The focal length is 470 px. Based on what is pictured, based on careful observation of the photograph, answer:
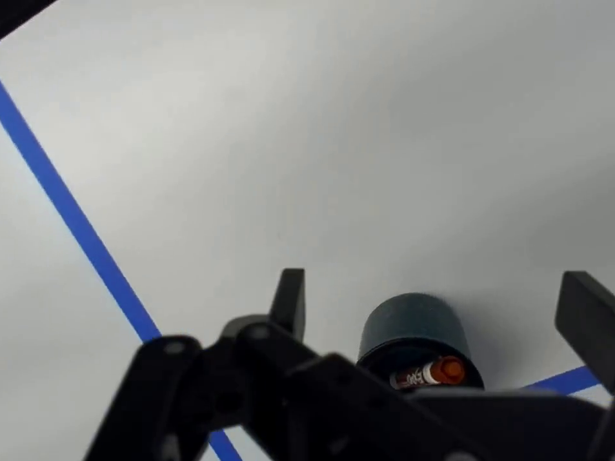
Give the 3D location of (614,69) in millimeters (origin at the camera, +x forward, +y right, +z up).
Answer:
(342, 231, 121)

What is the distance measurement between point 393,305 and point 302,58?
22.0 centimetres

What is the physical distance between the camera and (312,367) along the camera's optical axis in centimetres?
9.5

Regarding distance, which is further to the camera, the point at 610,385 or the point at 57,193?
the point at 57,193

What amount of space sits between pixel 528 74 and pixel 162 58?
29.5 cm

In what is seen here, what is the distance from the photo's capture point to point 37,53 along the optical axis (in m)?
0.42

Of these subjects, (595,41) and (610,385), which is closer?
(610,385)

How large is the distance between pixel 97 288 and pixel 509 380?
1.344 feet

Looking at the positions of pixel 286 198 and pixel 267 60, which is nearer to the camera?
pixel 267 60

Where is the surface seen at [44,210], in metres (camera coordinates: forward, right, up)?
(0.471, -0.250, 0.019)

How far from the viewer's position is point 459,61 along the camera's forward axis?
36.1cm

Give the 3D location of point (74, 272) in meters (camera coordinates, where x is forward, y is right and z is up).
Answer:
(0.486, -0.229, -0.042)

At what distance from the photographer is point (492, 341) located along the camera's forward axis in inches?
16.69

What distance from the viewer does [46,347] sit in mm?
521

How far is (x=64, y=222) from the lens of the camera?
1.543 feet

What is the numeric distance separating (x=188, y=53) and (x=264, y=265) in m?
0.19

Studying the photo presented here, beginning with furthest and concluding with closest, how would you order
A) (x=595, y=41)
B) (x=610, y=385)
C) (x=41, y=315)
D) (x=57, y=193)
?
(x=41, y=315) → (x=57, y=193) → (x=595, y=41) → (x=610, y=385)

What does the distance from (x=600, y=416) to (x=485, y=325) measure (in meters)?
0.36

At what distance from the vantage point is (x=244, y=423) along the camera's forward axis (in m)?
0.12

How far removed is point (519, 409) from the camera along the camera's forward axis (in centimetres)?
8.9

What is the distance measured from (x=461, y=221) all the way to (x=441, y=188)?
3.4 cm

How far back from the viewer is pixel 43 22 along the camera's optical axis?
1.361 feet

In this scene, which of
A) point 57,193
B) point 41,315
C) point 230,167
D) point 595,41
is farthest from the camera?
point 41,315
